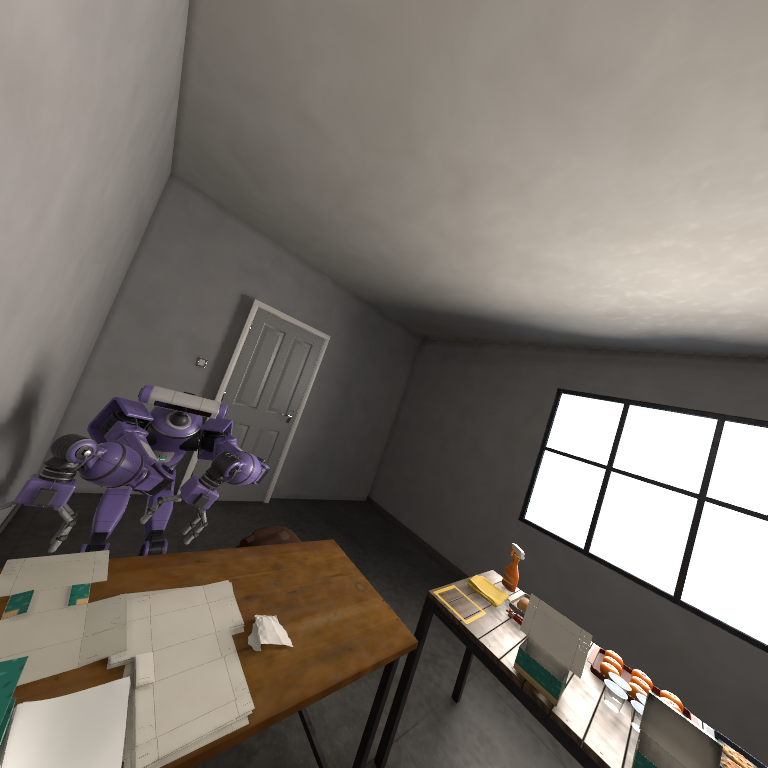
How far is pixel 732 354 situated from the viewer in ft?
6.690

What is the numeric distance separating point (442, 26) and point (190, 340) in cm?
266.5

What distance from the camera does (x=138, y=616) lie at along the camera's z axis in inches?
27.85

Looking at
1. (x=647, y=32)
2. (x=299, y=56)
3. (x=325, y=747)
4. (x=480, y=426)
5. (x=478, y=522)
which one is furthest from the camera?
(x=480, y=426)

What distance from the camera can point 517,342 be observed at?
321.5cm

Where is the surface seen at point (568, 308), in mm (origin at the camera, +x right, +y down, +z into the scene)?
(1475, -604, 2187)

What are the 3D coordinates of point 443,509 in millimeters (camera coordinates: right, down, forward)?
(722, 1523, 3319)

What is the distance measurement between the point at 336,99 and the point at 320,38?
0.200 m

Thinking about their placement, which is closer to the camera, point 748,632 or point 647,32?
point 647,32

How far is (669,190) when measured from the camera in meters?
1.125

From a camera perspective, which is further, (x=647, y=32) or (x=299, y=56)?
(x=299, y=56)

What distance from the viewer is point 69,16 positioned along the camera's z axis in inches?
19.90

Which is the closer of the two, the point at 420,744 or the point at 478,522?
the point at 420,744

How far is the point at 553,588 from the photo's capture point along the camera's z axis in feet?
7.832

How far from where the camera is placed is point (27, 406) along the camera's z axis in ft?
3.911

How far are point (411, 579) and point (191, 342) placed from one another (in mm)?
3044

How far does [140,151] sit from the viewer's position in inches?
49.06

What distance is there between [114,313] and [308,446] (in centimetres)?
221.3

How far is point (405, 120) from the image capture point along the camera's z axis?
121.3 centimetres

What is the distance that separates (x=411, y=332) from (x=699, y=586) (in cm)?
369.1

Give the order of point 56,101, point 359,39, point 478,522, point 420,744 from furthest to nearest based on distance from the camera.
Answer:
point 478,522
point 420,744
point 359,39
point 56,101

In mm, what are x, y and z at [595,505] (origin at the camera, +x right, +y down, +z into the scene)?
(1863, 1070, 2409)

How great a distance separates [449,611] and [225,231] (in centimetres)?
327.2
